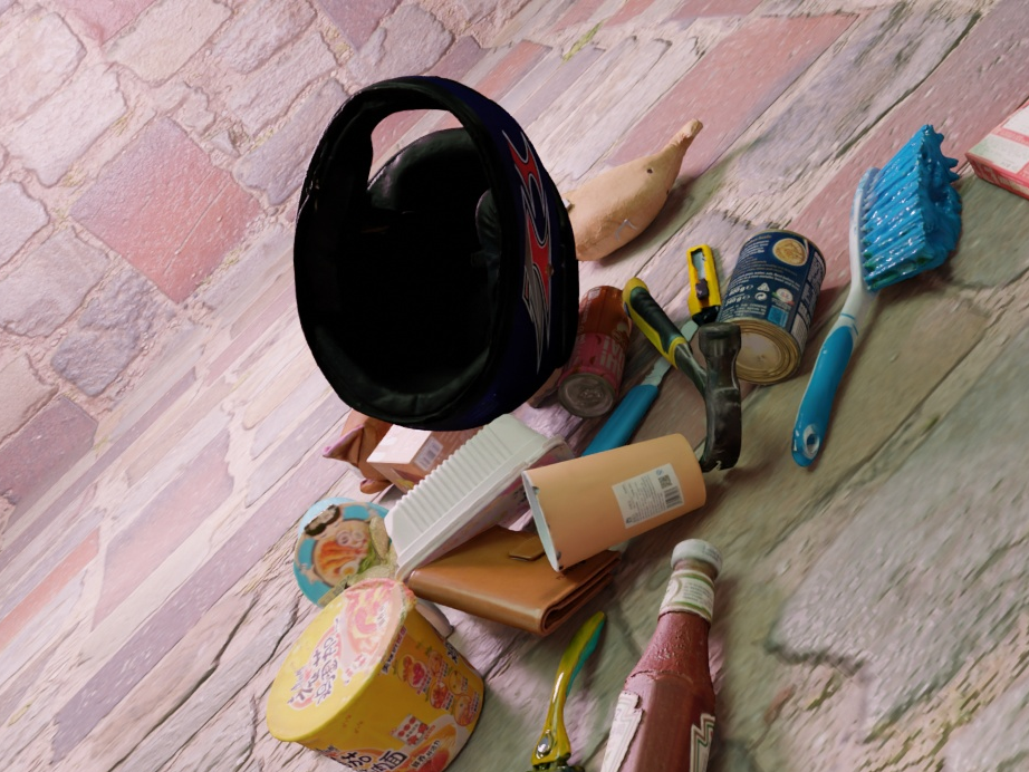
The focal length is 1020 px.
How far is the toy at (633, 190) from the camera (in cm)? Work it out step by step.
Edge pixels: (566, 207), (702, 128)
True size across the line of sight ≈ 18.5 cm
Size in the image = sqrt((702 - 566)^2 + (207 - 128)^2) = 157 px
Distance = focal length * true size / size in the image = 1020 * 18.5 / 157 = 120.2 cm
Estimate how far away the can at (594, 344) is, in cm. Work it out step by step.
Edge pixels: (617, 287), (581, 418)
True size across the line of sight ≈ 13.3 cm
Size in the image = sqrt((617 - 581)^2 + (418 - 287)^2) = 136 px
Distance = focal length * true size / size in the image = 1020 * 13.3 / 136 = 99.8 cm
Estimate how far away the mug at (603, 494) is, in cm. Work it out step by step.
Edge pixels: (534, 524), (701, 471)
True size across the line of sight ≈ 13.0 cm
Size in the image = sqrt((701 - 534)^2 + (524 - 471)^2) = 175 px
Distance = focal length * true size / size in the image = 1020 * 13.0 / 175 = 75.8 cm
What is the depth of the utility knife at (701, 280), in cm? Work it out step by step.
Edge pixels: (703, 244), (705, 324)
True size across the line of sight ≈ 7.9 cm
Size in the image = sqrt((705 - 703)^2 + (324 - 244)^2) = 80 px
Distance = focal length * true size / size in the image = 1020 * 7.9 / 80 = 100.7 cm
